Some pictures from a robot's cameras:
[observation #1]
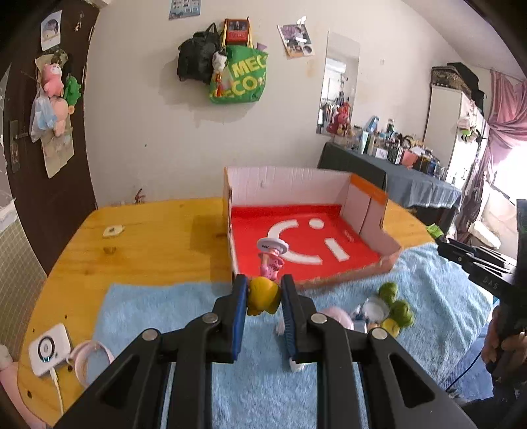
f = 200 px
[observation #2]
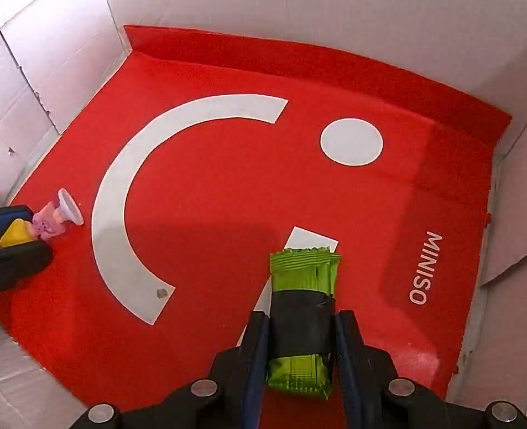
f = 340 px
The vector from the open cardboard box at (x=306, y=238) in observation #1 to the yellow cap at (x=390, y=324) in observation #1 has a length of 23 centimeters.
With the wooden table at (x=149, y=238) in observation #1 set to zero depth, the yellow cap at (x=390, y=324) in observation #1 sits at -14 centimeters.
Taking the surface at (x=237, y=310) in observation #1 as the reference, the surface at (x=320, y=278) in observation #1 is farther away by 16 centimeters.
